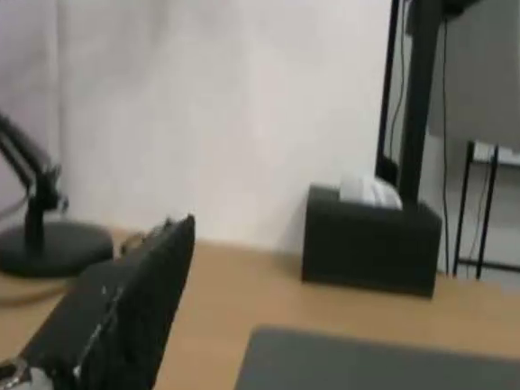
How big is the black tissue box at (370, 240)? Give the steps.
Real size: about 20.0 cm
Edge pixels: (305, 232), (438, 249)
Apparent size = sqrt((438 - 305)^2 + (249 - 232)^2) = 134 px
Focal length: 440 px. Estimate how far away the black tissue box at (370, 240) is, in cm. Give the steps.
Depth = focal length * real size / apparent size = 440 * 20.0 / 134 = 65.7 cm
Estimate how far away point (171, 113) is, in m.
0.733
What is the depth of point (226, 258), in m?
0.705
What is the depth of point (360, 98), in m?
0.731
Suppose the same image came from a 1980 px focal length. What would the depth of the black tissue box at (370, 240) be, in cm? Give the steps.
Depth = focal length * real size / apparent size = 1980 * 20.0 / 134 = 295.5 cm
